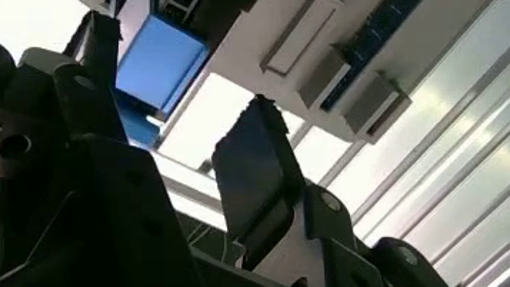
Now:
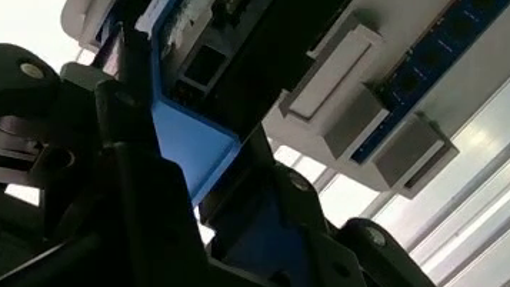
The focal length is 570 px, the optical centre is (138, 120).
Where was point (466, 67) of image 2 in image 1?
[418, 31]
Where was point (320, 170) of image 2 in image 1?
[299, 124]
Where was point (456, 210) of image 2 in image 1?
[417, 161]
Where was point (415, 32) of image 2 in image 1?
[372, 0]
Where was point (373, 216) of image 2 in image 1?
[345, 166]
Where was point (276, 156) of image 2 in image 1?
hidden
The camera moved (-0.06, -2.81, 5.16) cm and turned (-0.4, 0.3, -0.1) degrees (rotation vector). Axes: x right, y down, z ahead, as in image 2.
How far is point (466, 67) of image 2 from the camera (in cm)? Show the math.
Match in image 1: (418, 31)
Lens distortion: small
With the camera's turn undone = (418, 31) rotated by (0.4, -0.3, 0.1) degrees = (415, 28)
Shift in x = 415 - 466 = -51 px
Pixels from centre = 415 - 138 = 277 px
Depth = (focal length * move right - pixels from centre * move ahead) / shift = (570 * (-0.06) - 277 * 5.16) / (-51) = (-34.2 - 1429.32) / (-51) = -1463.52 / (-51) = 28.7 cm
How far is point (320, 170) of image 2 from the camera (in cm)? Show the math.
Match in image 1: (299, 124)
Lens distortion: small
With the camera's turn undone = (299, 124) rotated by (0.4, -0.3, 0.1) degrees = (296, 120)
Shift in y = 120 - 170 = -50 px
Pixels from centre = 120 - 120 = 0 px
Depth = (focal length * move down - pixels from centre * move ahead) / shift = (570 * (-2.81) - 0 * 5.16) / (-50) = (-1601.7 - 0) / (-50) = -1601.7 / (-50) = 32.0 cm
